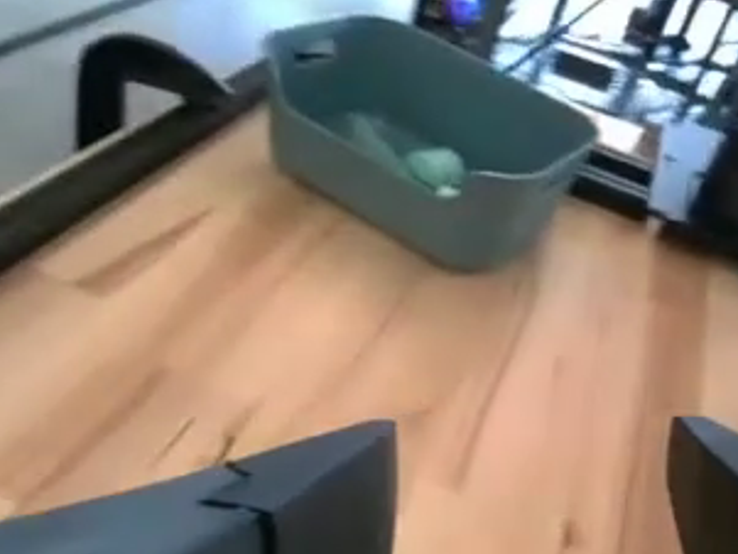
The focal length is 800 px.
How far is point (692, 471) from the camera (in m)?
0.095
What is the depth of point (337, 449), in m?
0.093
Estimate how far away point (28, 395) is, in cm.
33.6
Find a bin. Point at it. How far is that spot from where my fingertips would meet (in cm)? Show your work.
Where the fingertips would meet: at (532, 455), depth ≈ 11.0 cm
Bin: at (400, 177), depth ≈ 47.3 cm
Forward = object depth - fingertip depth = 47.3 - 11.0 = 36.3 cm
Right of the fingertips ≈ -4.5 cm
Down from the fingertips ≈ -10.2 cm
Straight-line distance = sqrt(forward^2 + right^2 + down^2) = sqrt(36.3^2 + (-4.5)^2 + (-10.2)^2) = 38.0 cm
